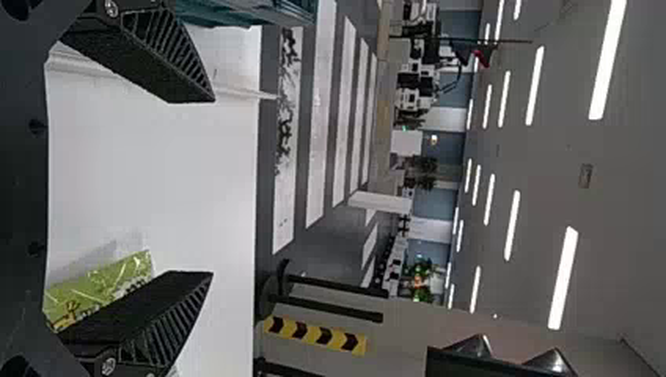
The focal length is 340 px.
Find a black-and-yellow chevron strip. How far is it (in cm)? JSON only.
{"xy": [333, 340], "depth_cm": 241.6}
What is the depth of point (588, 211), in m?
3.369
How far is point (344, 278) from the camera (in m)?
5.510
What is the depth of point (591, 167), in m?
3.424
